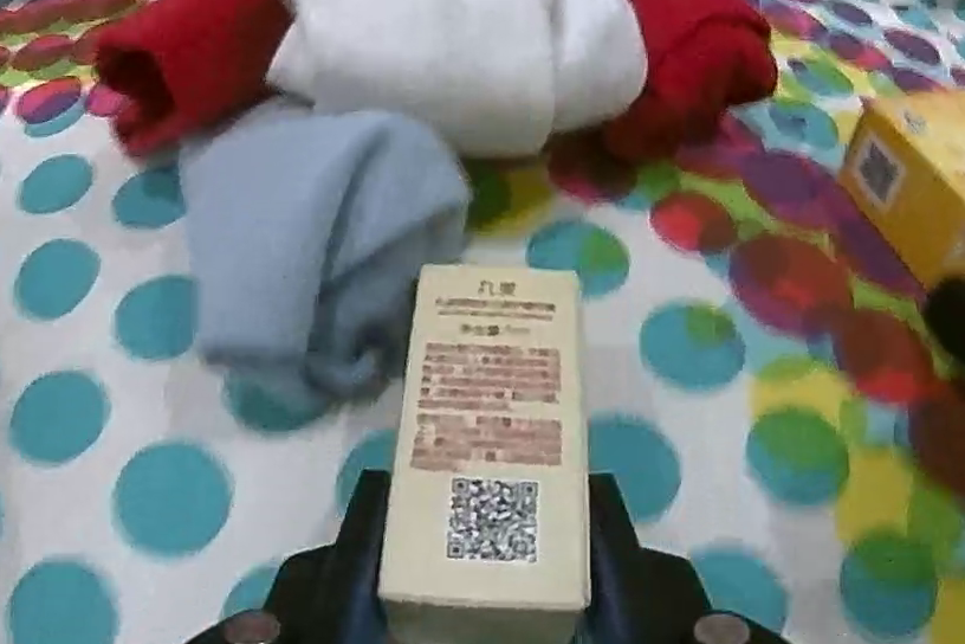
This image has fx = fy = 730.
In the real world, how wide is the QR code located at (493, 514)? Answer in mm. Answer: 12 mm
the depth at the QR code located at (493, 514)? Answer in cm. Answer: 9.9 cm
